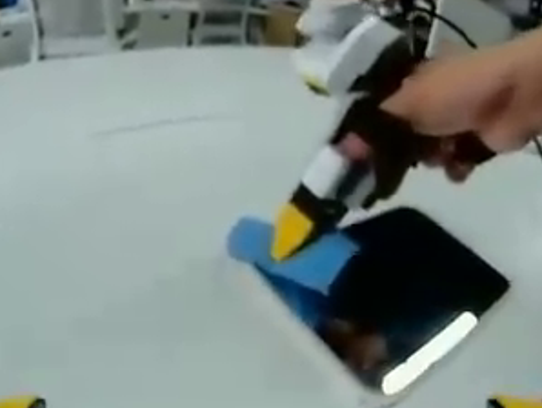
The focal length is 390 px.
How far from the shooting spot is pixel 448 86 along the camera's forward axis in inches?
8.17

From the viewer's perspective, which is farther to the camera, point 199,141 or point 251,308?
point 199,141

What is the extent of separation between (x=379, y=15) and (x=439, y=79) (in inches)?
2.75

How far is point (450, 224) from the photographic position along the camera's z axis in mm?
436

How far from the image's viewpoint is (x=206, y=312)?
27.7cm

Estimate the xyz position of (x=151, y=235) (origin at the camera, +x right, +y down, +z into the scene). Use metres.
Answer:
(-0.109, 0.029, 0.342)

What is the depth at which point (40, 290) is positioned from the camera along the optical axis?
264mm

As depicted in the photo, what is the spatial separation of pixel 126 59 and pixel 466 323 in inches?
39.53

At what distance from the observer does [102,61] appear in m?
0.933

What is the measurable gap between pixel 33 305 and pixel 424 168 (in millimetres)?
554

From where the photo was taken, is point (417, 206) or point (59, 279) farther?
point (417, 206)

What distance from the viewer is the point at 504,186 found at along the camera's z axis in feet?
1.901

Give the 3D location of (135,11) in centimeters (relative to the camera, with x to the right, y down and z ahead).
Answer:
(-108.9, -160.0, 276.3)

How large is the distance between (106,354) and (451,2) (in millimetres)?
1412

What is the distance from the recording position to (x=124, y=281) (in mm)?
289

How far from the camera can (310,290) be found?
12.00 inches

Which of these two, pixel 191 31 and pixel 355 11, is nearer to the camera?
pixel 355 11

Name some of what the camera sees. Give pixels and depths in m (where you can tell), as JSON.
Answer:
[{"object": "blue cleaning cloth", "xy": [299, 255], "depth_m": 0.283}, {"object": "round white table", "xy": [53, 261], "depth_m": 0.294}, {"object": "dark rectangular mirror", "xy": [408, 295]}]
